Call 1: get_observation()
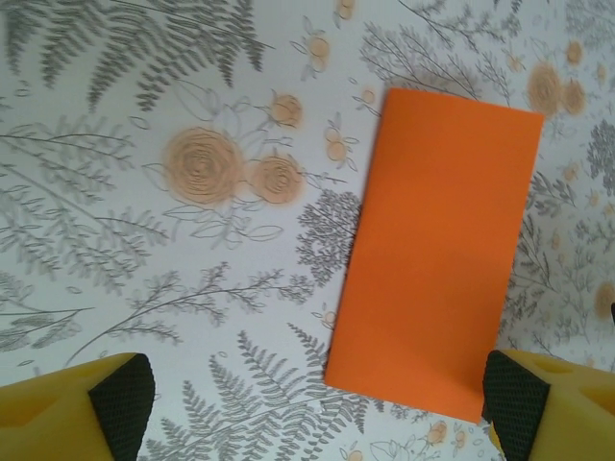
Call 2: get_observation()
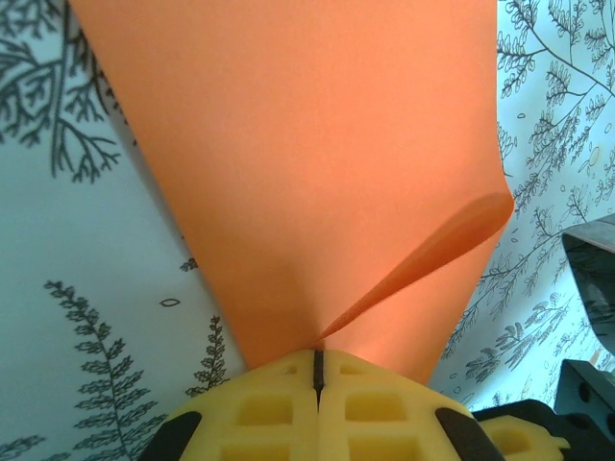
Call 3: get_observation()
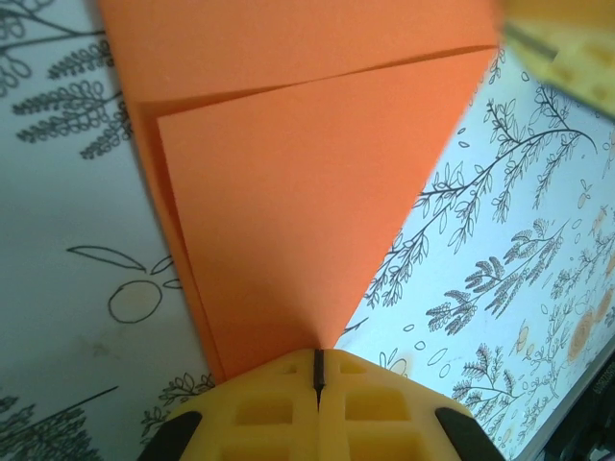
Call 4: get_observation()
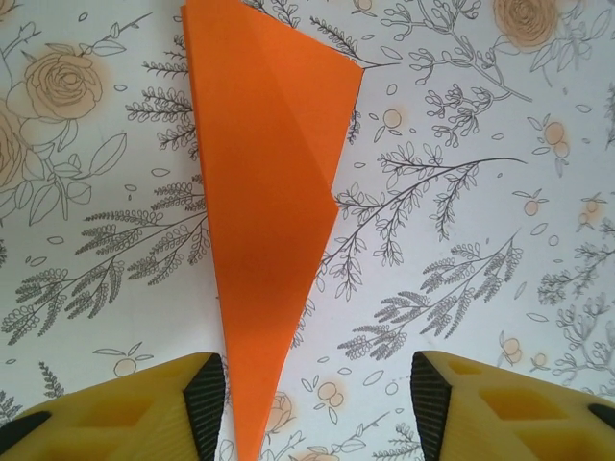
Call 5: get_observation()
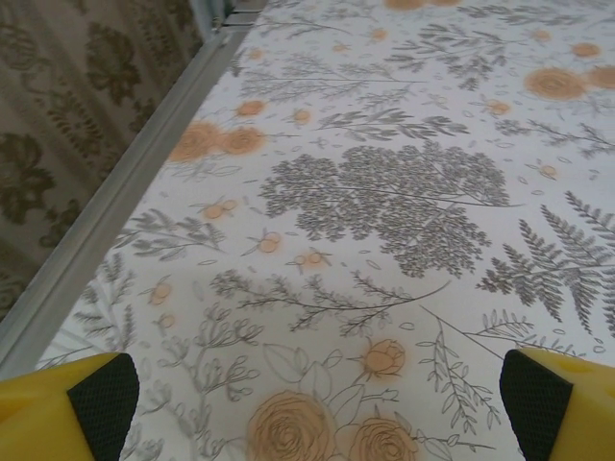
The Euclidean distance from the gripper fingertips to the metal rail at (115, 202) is 10.6 inches.
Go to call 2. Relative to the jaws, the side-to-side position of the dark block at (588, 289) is 3.3 inches right.
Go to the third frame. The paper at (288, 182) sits 1.9 inches from the gripper's fingertips.
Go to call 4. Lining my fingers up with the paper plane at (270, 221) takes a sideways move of 0.8 inches left.
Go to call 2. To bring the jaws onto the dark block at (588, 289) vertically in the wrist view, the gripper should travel 0.2 inches up.
